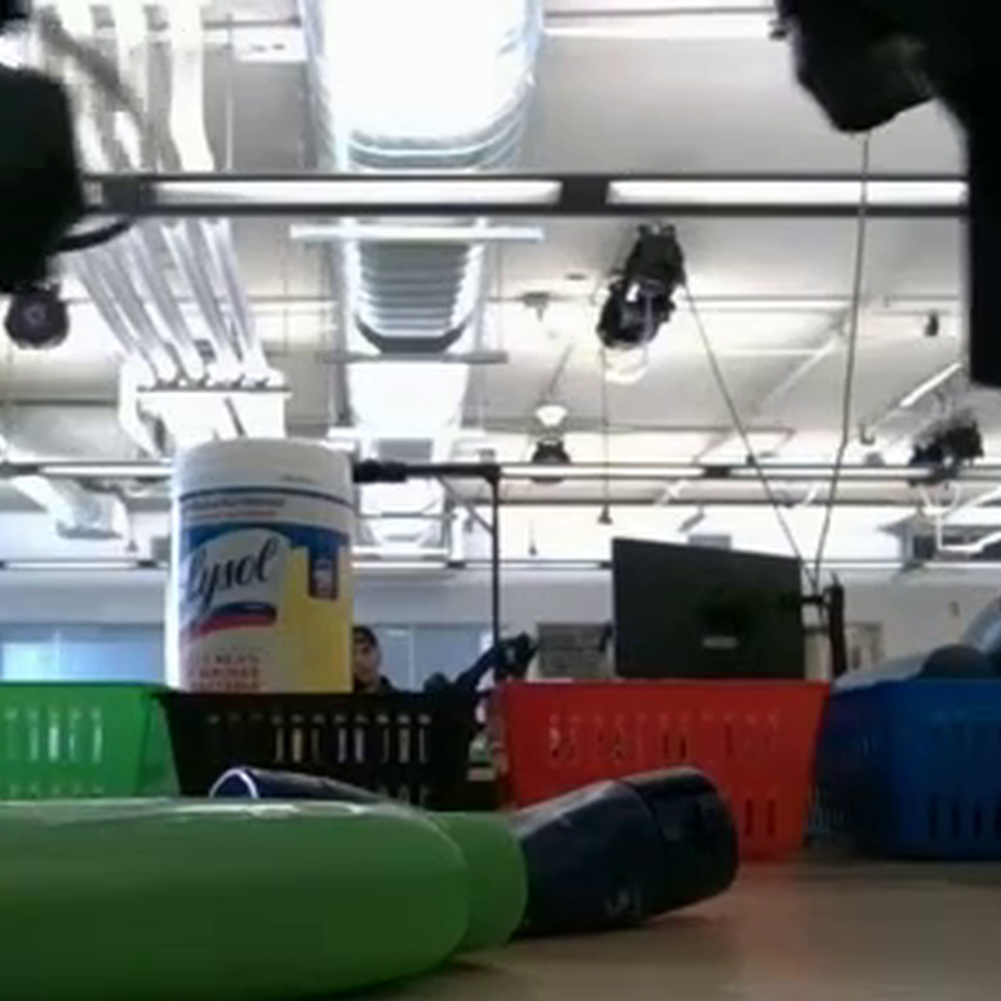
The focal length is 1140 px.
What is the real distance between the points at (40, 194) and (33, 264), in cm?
2.5
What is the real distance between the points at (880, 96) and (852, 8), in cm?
3.8
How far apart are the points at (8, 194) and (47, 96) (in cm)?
2.4
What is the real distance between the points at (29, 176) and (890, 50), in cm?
23.0
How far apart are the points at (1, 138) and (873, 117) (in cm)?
24.8
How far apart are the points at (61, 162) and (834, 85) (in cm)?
21.6
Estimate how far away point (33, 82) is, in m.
0.269
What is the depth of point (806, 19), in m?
0.306
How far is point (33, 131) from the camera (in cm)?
26.2
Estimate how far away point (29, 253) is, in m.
0.293
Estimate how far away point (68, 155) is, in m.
0.266
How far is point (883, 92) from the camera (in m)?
0.328
